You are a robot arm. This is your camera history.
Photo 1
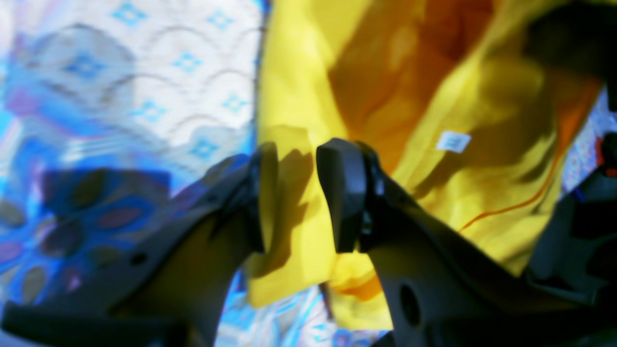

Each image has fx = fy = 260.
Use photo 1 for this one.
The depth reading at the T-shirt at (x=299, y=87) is 140 millimetres.
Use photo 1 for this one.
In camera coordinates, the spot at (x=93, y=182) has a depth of 111 millimetres.
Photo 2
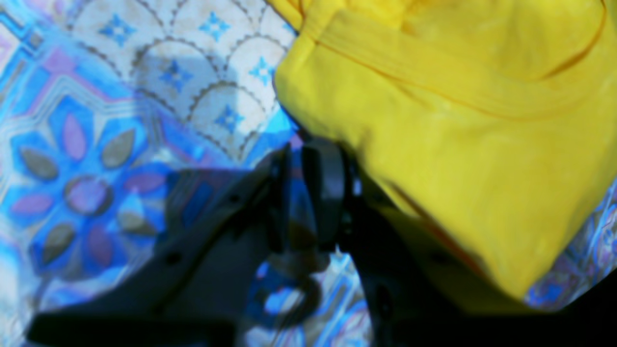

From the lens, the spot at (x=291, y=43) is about 129 millimetres away.
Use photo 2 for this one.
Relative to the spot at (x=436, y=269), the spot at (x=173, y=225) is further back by 59 millimetres.
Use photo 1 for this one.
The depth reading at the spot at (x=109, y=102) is 113 millimetres.
